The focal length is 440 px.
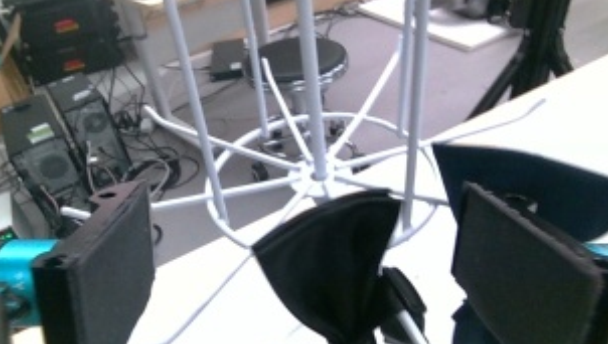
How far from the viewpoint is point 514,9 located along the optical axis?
2.249 meters

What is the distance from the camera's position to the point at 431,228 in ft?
1.450

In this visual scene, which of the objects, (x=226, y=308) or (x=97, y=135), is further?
(x=97, y=135)

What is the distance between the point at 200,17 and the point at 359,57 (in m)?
0.871

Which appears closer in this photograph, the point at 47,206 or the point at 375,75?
the point at 47,206

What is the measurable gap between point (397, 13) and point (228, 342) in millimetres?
2574

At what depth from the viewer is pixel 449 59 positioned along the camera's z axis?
7.089 feet

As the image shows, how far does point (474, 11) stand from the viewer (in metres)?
2.343

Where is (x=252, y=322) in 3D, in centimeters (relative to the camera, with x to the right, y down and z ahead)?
(-4.5, 13.0, 37.0)

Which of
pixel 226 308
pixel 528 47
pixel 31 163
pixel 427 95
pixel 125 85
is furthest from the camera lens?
pixel 125 85

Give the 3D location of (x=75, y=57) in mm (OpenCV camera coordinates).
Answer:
(-1297, -653, 2382)

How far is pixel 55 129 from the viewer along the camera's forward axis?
1.272 meters

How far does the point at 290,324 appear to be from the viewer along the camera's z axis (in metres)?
0.364

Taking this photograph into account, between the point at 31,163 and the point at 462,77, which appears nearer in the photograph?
the point at 31,163

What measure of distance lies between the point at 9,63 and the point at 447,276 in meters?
2.303

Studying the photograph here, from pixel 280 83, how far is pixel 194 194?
0.574 meters

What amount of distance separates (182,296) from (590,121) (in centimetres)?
51.6

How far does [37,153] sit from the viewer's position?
1.232 m

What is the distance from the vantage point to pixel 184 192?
158.0cm

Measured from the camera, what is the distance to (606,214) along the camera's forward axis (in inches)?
4.75

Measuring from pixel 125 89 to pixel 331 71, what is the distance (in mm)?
1441

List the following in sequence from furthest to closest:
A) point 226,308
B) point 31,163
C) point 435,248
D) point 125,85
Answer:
point 125,85
point 31,163
point 435,248
point 226,308

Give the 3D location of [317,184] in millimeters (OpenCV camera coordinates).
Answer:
(5, 5, 194)
